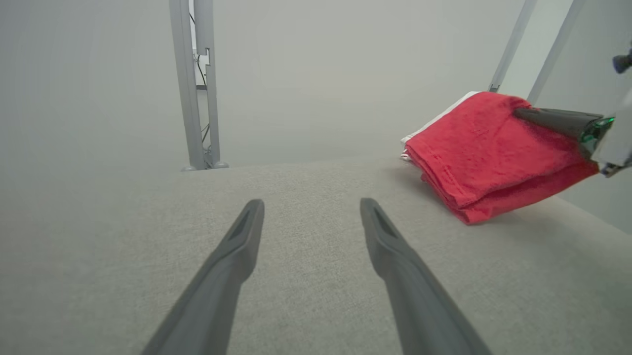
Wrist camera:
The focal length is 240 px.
From where the picture was taken, pixel <483, 176> is about 28.6cm away.
The plain pale wall at <321, 74> has a depth from the camera of 62.4cm.
The depth of pixel <152, 15> is 42.2cm.
The distance from the camera to pixel <395, 92> is 74.6cm.
